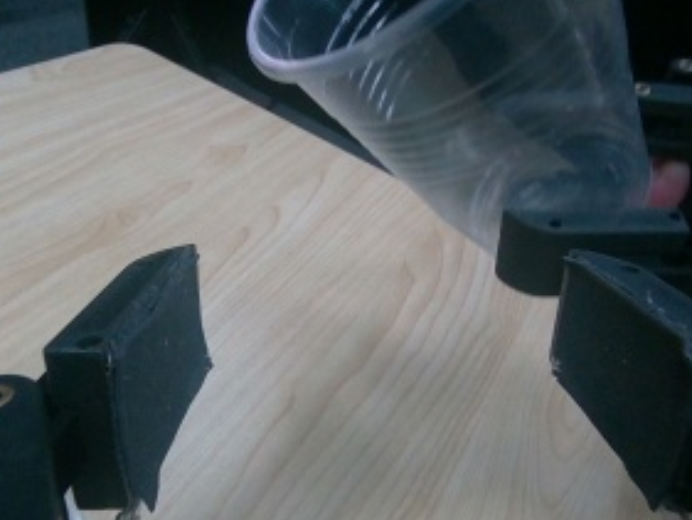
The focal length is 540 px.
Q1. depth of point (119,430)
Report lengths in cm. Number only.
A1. 6.7

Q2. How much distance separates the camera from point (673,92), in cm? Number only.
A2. 16.4

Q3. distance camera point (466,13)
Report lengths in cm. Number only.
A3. 8.1

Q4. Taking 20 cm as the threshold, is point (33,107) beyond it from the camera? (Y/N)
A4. Y

